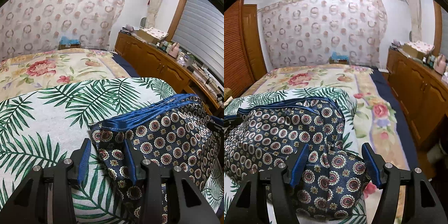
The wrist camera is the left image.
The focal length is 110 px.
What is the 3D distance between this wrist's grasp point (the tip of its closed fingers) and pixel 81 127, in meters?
0.039

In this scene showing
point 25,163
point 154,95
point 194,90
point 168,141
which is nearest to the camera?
point 25,163

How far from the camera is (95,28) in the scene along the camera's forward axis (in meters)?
1.315

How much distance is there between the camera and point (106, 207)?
3.08 inches

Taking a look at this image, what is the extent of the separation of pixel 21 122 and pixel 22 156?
0.162 ft

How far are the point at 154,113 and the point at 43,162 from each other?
0.151 metres

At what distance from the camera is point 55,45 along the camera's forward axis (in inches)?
48.77

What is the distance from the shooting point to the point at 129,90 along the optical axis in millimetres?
210

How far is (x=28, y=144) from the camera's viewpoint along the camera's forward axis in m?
0.094

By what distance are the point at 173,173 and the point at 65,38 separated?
1822 mm

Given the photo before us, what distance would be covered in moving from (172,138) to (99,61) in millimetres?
916

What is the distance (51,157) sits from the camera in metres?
0.097

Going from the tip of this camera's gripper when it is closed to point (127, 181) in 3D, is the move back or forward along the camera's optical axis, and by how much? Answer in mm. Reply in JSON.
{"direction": "back", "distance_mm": 40}

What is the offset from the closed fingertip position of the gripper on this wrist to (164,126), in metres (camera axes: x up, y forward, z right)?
(0.021, 0.006, 0.079)

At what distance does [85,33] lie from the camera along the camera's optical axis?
51.53 inches

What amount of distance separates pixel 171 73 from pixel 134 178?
128.1 cm

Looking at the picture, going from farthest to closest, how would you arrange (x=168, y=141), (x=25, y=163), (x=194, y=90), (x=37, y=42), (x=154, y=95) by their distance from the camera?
(x=37, y=42)
(x=194, y=90)
(x=154, y=95)
(x=168, y=141)
(x=25, y=163)

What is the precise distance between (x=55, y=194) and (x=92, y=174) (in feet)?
0.208

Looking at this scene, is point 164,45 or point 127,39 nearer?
point 164,45

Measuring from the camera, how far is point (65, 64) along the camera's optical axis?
2.377 feet

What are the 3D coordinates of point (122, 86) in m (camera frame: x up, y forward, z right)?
(0.052, 0.213, 0.021)

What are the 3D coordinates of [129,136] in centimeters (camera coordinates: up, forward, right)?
(-2.8, 12.0, 2.0)

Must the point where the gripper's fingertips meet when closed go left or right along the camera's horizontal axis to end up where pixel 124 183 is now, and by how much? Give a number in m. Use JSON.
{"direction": "right", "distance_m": 0.019}

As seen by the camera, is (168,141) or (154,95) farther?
(154,95)

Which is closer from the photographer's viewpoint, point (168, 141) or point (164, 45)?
point (168, 141)

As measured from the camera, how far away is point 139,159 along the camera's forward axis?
0.260 feet

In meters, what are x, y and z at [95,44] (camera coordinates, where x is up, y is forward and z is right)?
(1.143, 1.531, -0.270)
